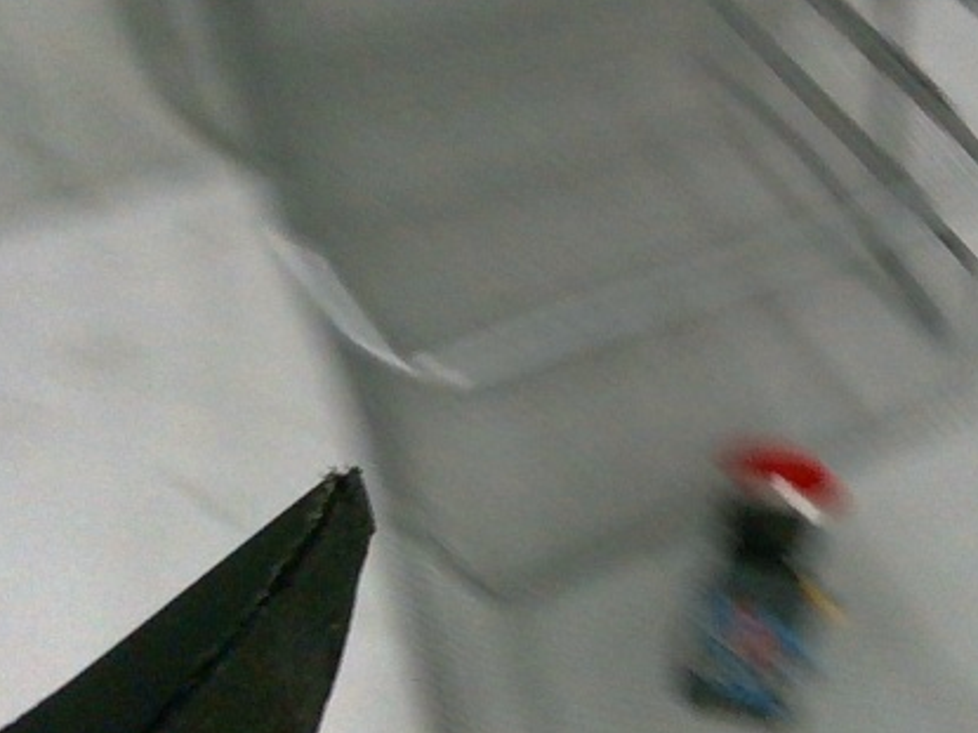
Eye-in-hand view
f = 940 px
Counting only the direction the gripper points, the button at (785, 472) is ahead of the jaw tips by sixteen centimetres.
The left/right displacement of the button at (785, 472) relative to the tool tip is four centimetres to the right.
